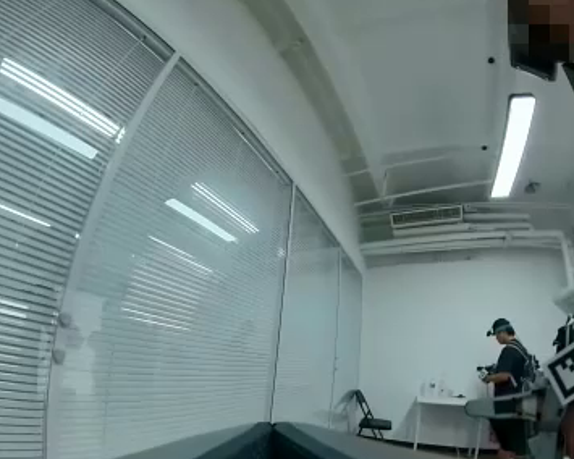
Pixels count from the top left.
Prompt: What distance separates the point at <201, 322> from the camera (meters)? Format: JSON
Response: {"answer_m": 0.88}

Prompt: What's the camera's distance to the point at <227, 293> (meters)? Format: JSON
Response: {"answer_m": 1.03}

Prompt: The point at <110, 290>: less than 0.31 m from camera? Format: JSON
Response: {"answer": false}

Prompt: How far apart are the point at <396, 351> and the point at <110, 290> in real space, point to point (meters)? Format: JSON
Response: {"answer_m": 3.26}

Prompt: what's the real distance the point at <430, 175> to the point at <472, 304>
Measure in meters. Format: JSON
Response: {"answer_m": 1.68}

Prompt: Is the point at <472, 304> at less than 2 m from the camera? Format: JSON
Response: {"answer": false}

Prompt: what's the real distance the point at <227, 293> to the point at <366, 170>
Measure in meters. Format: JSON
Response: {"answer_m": 2.59}

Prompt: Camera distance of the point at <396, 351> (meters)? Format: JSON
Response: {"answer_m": 2.80}

